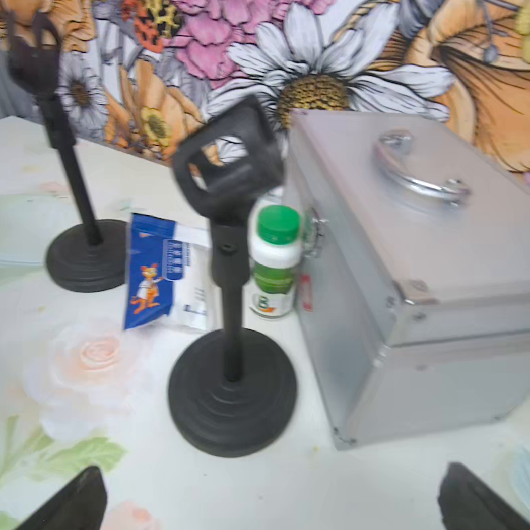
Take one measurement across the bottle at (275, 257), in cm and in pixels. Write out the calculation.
True size ≈ 11.0 cm
Edges: (275, 204), (275, 317)
Size in the image = 317 − 204 = 113 px
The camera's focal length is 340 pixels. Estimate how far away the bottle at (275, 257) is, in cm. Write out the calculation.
Depth = focal length × true size / size in the image = 340 × 11.0 / 113 = 33.1 cm
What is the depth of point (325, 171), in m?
0.26
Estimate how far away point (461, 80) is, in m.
0.39
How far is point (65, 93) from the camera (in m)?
0.63
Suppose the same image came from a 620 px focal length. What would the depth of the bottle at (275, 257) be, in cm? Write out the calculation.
Depth = focal length × true size / size in the image = 620 × 11.0 / 113 = 60.4 cm
